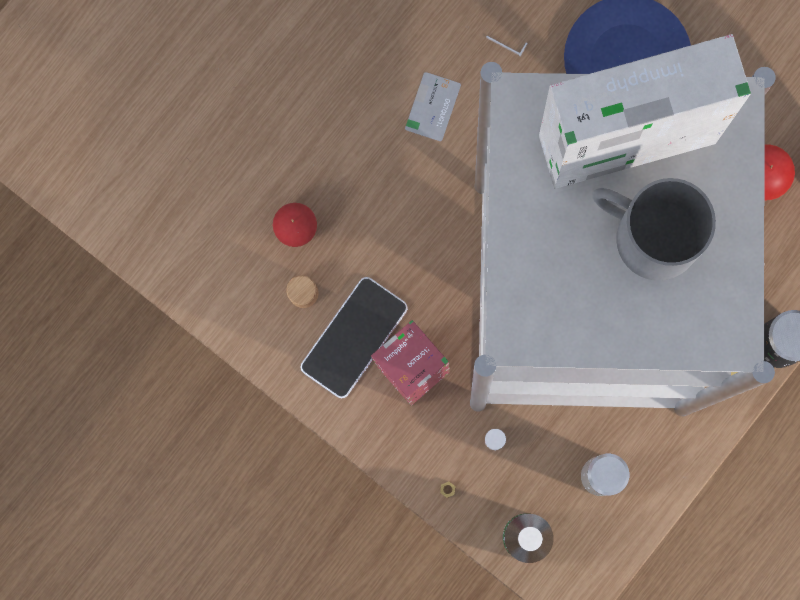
Determine the distance from the box seen at (642, 111) to the cap seen at (495, 439). Give it in cm. Format: JSON
Answer:
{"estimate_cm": 89}
How far does the cap seen at (495, 439) lie from the point of view of this shot, in cm? Format: JSON
Answer:
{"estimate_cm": 239}
What's the distance to the card seen at (433, 106) from the camera position, in cm? Format: JSON
Answer:
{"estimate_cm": 248}
Is the cylinder seen at (302, 291) more than 200 cm from where the picture was taken? Format: JSON
Answer:
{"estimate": true}
What distance separates the box seen at (642, 111) from the camera, in cm? Format: JSON
Answer:
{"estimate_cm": 158}
